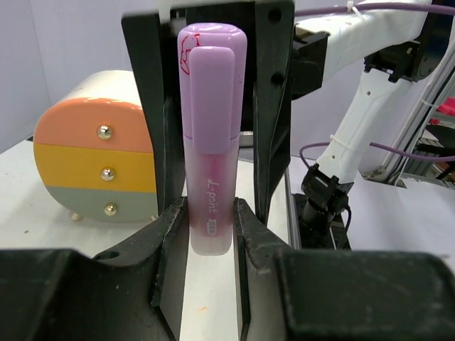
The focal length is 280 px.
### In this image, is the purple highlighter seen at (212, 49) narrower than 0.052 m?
Yes.

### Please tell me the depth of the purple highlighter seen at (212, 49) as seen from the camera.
9 cm.

